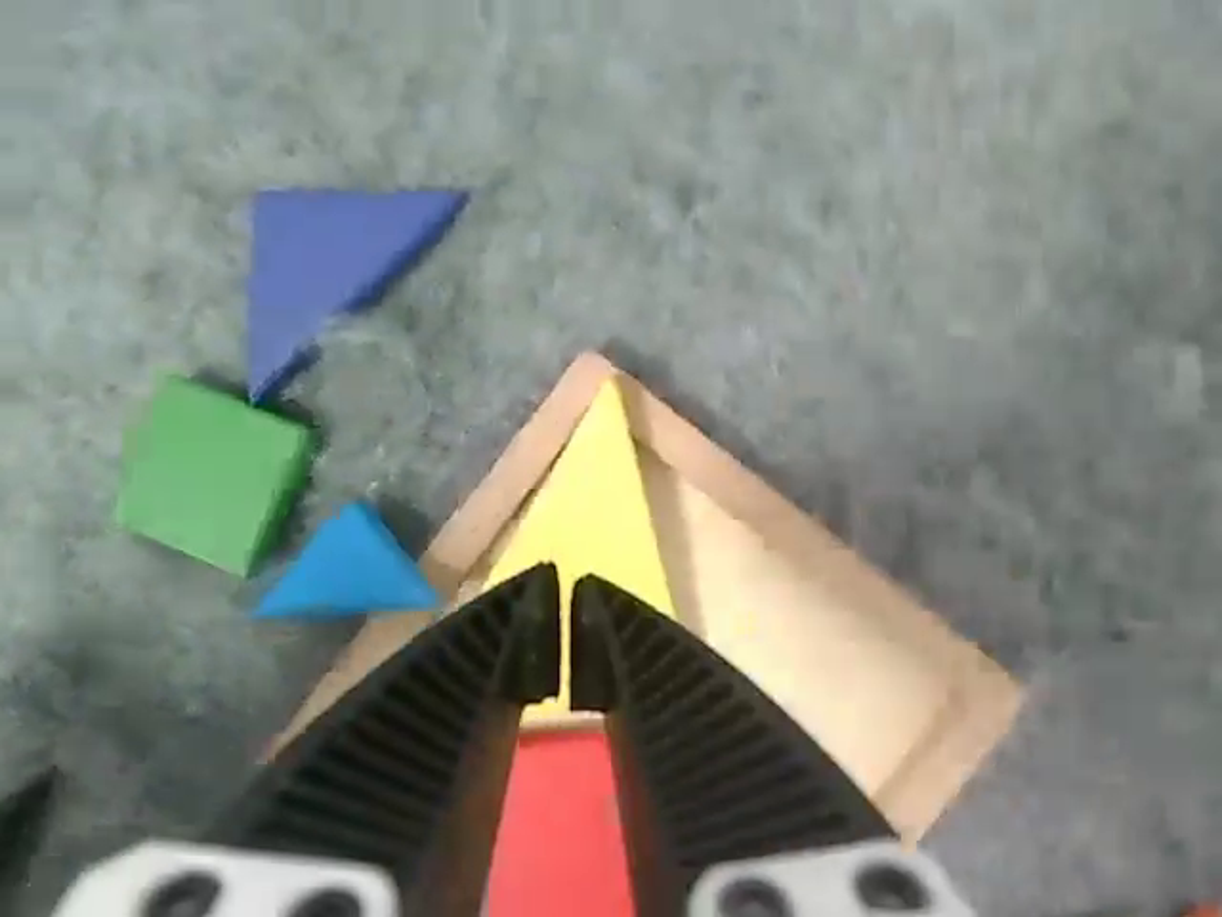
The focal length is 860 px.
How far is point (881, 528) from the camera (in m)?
0.193
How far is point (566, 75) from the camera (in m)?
0.198
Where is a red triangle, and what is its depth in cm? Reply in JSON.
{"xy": [558, 858], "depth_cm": 18.5}
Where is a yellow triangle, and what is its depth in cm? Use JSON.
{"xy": [587, 524], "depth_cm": 18.6}
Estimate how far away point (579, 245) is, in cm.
19.7
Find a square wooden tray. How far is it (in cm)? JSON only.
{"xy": [902, 698], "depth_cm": 18.9}
